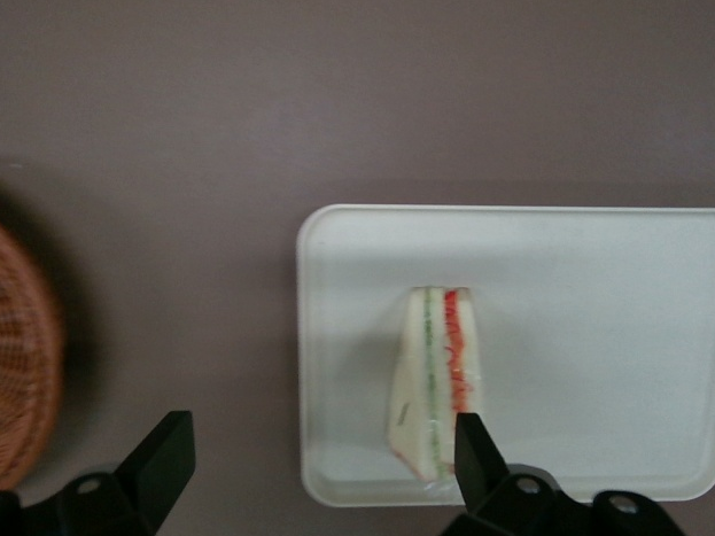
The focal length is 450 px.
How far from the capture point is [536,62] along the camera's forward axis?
1.135 feet

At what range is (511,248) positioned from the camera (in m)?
0.368

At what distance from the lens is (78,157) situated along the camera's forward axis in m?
0.348

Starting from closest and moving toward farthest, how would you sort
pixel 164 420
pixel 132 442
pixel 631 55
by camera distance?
pixel 164 420 → pixel 631 55 → pixel 132 442

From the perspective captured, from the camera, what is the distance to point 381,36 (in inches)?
13.40

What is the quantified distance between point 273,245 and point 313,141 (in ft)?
0.290

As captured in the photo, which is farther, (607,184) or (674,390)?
(674,390)

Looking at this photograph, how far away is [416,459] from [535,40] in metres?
0.323

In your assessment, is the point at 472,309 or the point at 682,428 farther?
the point at 682,428

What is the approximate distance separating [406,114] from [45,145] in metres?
0.282

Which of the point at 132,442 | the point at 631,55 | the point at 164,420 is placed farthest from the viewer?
the point at 132,442

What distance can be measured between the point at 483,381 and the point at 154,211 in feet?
1.016

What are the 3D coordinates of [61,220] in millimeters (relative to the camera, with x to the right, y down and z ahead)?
(-236, -37, 355)

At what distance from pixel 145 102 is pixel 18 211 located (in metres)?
0.133

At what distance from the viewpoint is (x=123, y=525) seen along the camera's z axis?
0.084 m

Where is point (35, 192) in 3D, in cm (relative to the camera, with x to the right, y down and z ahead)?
(-25.4, -6.0, 35.1)

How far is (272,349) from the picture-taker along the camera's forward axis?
1.242ft

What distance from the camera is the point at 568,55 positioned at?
1.134 feet

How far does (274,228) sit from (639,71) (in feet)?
1.032

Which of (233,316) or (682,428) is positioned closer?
(233,316)

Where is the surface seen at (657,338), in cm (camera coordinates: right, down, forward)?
(26.2, 6.1, 38.4)

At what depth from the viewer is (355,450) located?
0.393 metres

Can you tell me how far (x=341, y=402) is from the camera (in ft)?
1.266
